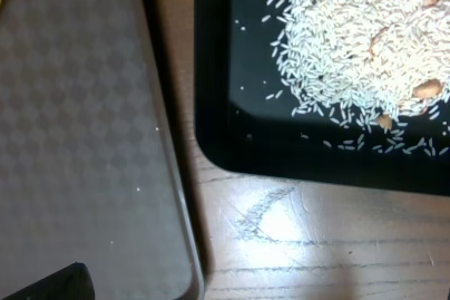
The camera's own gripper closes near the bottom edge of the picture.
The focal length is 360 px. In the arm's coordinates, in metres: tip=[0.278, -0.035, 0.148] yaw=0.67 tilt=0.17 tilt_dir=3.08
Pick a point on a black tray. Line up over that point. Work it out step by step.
Black tray: at (248, 131)
Going straight down, the gripper lands at: (298, 143)
Offset right in the picture: about -0.034 m
Offset up in the picture: about 0.008 m
Picture right, in the arm's axes = (cos(yaw), sin(yaw)) = (cos(0.67), sin(0.67)) = (0.784, 0.621)
Picture up, in the arm's axes = (-sin(yaw), cos(yaw)) = (-0.621, 0.784)
Move = offset right * picture right + offset up * picture up = -0.034 * (0.784, 0.621) + 0.008 * (-0.621, 0.784) = (-0.032, -0.015) m
Goal = tip + move = (0.278, -0.035) + (-0.032, -0.015) = (0.246, -0.050) m
Distance to move = sqrt((-0.032)^2 + (-0.015)^2) = 0.035 m
Lined up before the move (within 0.02 m)? 0.035 >= 0.02, so no
